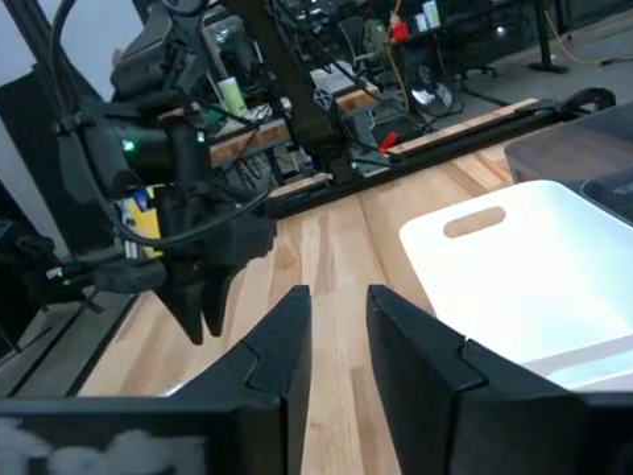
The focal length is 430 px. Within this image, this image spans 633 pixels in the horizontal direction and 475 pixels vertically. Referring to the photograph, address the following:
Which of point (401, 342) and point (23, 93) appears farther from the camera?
point (23, 93)

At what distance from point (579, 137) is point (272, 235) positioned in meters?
0.347

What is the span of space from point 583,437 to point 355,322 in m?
0.394

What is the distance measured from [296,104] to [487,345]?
45.4cm

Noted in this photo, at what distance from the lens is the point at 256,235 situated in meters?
0.372

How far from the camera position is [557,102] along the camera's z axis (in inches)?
28.12

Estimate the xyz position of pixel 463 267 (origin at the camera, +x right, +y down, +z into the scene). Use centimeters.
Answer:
(13.5, 2.7, 39.8)

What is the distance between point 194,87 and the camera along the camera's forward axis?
363mm

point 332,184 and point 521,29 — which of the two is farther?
point 521,29

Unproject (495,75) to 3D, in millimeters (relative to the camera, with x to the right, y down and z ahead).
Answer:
(1897, -1718, 4561)

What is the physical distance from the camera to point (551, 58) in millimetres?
4330

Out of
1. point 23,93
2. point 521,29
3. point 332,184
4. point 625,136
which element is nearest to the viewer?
point 625,136

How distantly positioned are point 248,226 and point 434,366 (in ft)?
1.023

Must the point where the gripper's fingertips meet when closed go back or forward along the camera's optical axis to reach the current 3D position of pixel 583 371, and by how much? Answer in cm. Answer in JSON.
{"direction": "forward", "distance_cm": 11.0}

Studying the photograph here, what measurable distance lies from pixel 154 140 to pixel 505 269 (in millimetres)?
327

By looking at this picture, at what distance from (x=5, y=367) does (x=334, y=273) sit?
2.942 m

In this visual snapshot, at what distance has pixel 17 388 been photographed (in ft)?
7.660

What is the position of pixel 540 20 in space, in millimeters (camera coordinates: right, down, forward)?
(2258, -2193, 4324)

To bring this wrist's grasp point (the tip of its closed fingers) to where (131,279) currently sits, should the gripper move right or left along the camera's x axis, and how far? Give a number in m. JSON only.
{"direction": "left", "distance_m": 0.149}

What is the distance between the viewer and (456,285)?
0.397 meters

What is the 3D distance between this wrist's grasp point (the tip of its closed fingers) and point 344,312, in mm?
343

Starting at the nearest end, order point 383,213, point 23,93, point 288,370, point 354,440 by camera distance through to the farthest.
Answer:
point 288,370, point 354,440, point 383,213, point 23,93

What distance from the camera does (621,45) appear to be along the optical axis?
389.6 cm

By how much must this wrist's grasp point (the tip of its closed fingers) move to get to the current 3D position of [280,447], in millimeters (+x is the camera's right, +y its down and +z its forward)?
(-13, 11, -51)

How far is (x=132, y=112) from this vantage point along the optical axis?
339 mm

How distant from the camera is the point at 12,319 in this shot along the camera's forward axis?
8.877 ft

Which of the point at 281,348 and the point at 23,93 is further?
the point at 23,93
